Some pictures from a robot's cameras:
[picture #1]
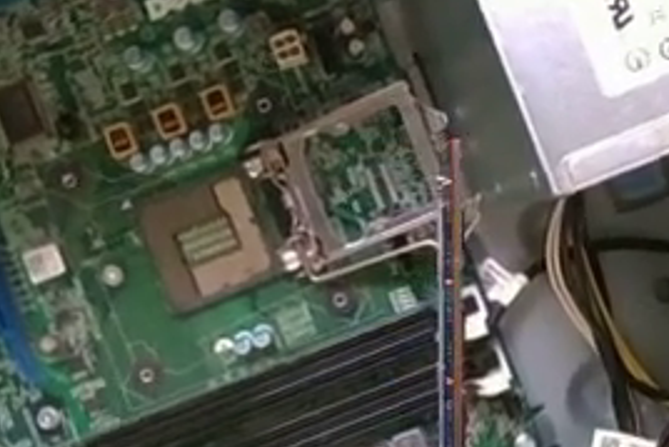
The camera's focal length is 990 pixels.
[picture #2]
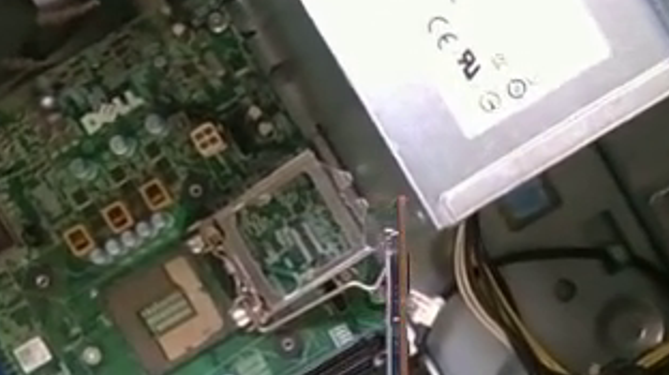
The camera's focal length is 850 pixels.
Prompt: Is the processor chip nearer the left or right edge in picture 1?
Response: left

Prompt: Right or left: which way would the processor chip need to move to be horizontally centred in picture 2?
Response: right

